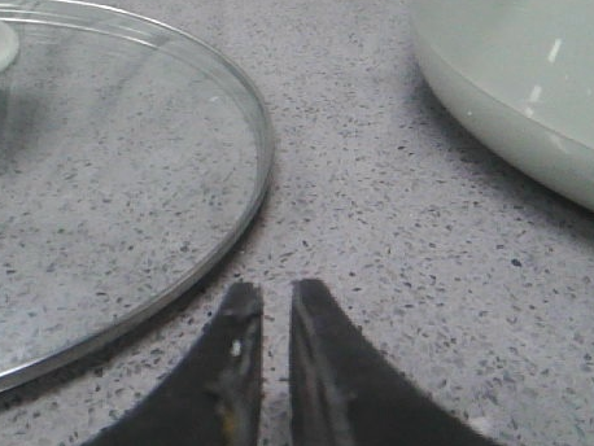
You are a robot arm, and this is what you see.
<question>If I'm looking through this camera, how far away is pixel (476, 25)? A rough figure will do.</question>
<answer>Roughly 0.21 m.</answer>
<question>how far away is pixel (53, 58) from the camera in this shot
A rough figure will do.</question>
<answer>Roughly 0.28 m.</answer>
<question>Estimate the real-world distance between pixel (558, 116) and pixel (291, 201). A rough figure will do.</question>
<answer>Roughly 0.09 m.</answer>
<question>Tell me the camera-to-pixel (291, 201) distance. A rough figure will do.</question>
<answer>Roughly 0.22 m.</answer>
